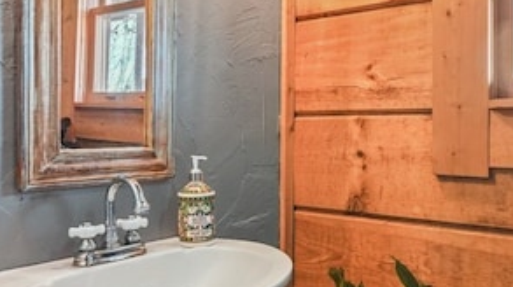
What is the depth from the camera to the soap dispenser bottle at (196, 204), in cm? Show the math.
Opposite edges: (196, 155), (196, 242)
Physical span parallel to the image plane ≈ 20.4 cm
Apparent span = 242 − 155 = 87 px
Focal length ≈ 520 px
Distance from the camera = focal length × physical span ÷ apparent span = 520 × 20.4 ÷ 87 = 121.9 cm
